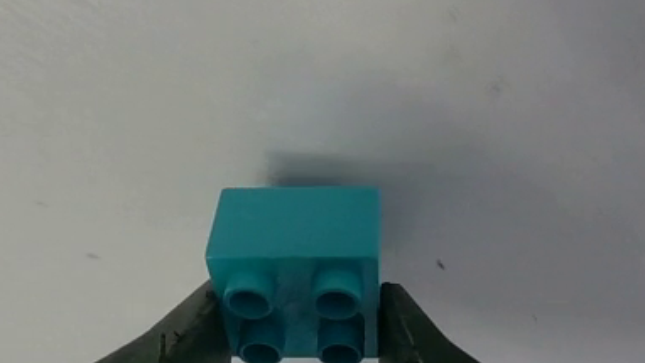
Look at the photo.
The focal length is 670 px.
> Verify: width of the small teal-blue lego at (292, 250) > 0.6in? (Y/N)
Y
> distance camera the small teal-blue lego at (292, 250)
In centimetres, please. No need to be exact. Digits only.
12
